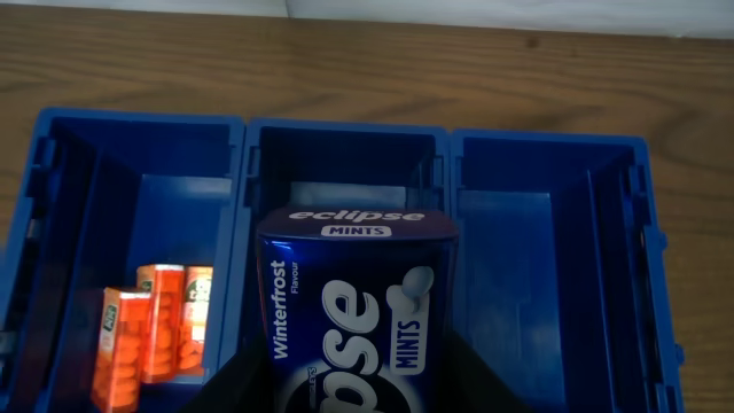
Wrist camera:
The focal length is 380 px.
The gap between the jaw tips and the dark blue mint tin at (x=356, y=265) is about 4cm.
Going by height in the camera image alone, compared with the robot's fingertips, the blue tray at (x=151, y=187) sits higher.
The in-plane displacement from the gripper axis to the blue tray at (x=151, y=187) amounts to 14cm to the left and 3cm down.
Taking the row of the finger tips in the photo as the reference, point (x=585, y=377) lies below it.
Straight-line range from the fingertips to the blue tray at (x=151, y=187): 20cm.
